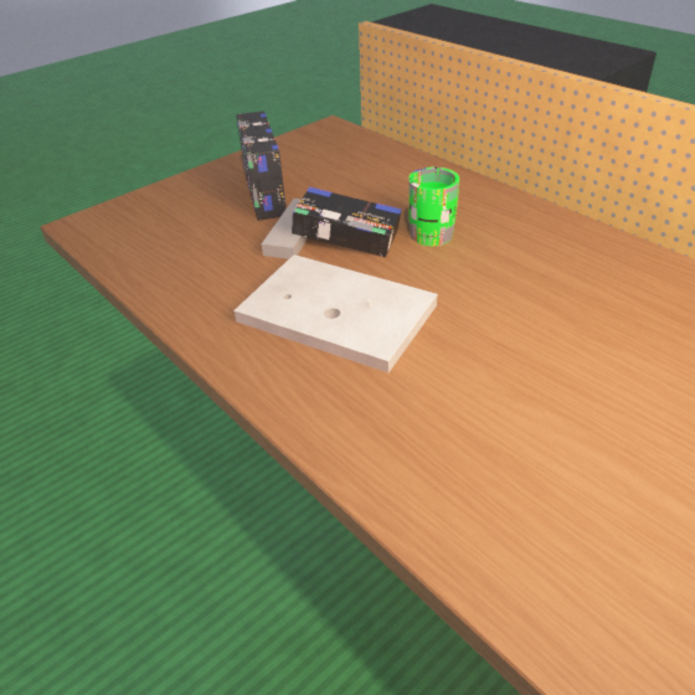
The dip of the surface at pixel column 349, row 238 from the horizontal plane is 90 degrees.
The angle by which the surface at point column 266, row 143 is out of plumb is 90 degrees.
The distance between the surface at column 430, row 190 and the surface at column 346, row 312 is 0.215 m.
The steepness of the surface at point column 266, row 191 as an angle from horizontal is 90 degrees.
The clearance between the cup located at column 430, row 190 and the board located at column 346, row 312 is 0.121 m.
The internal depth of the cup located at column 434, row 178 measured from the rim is 0.087 m.
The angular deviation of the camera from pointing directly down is 49 degrees.
